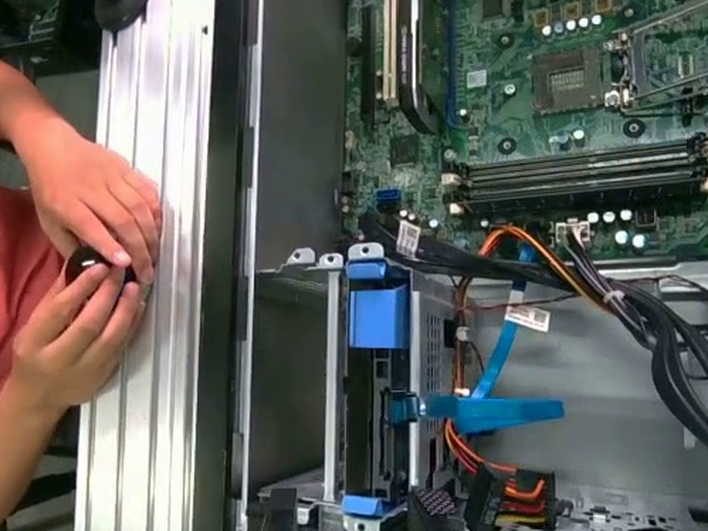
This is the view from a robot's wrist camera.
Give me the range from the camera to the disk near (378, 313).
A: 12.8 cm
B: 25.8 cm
B
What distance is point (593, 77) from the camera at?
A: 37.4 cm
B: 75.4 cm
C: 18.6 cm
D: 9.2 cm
A
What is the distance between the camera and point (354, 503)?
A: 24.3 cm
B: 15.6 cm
A
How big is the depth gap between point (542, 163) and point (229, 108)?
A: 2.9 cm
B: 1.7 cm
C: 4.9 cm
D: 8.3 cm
D
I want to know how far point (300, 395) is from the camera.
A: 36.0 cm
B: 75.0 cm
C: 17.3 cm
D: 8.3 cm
A
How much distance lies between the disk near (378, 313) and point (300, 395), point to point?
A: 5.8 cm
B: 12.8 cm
B
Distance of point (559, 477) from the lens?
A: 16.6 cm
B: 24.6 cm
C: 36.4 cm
C
